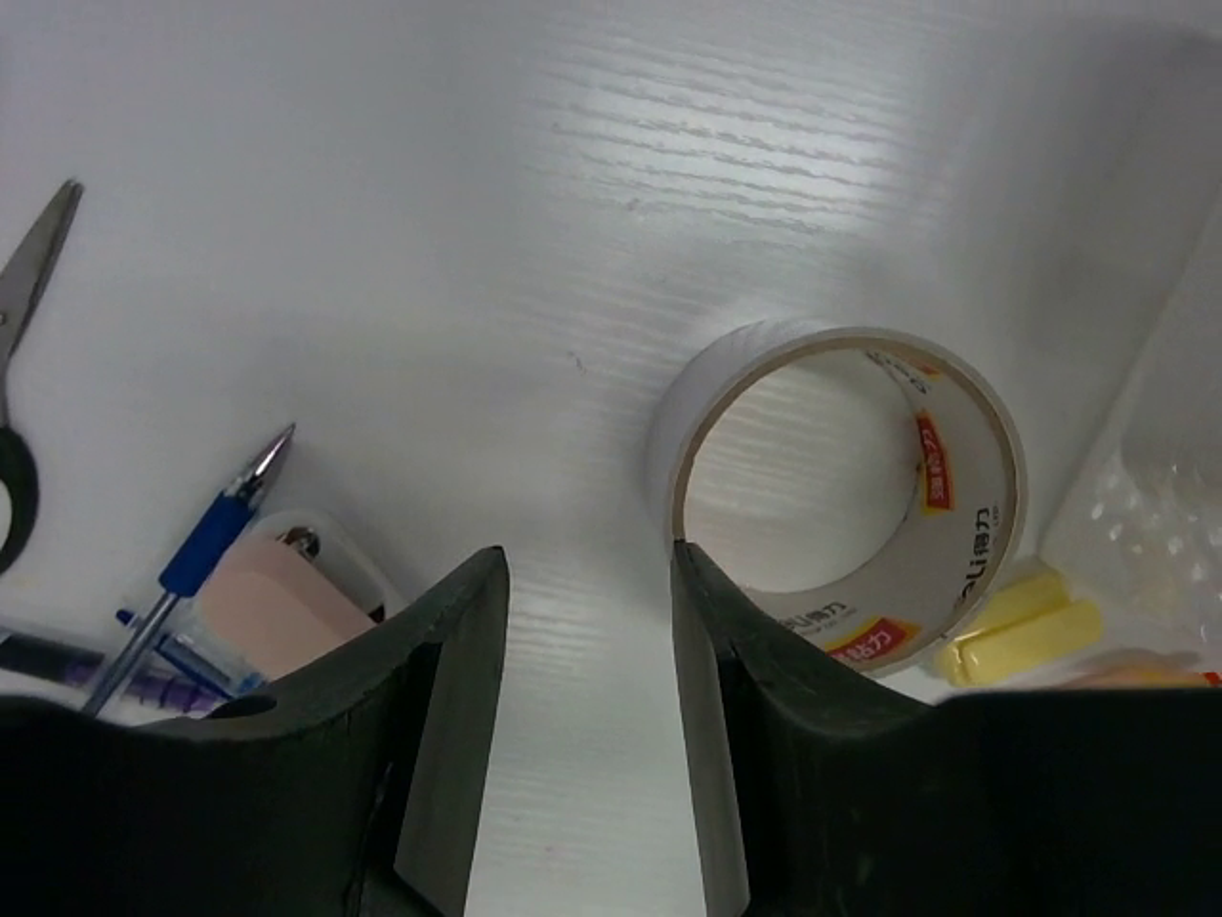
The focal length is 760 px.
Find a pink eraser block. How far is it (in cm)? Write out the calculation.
Position in the image: (264, 600)
Opposite edges: (241, 653), (316, 571)
Span in pixels = √((316 - 241)² + (653 - 571)²) = 111 px
Real span ≈ 2.5 cm
Depth = focal length × real span / span in pixels = 760 × 2.5 / 111 = 17.1 cm
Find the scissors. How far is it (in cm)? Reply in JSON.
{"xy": [27, 272], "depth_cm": 18.6}
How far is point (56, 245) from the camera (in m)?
0.186
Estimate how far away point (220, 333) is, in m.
0.194
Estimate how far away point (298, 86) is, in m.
0.183
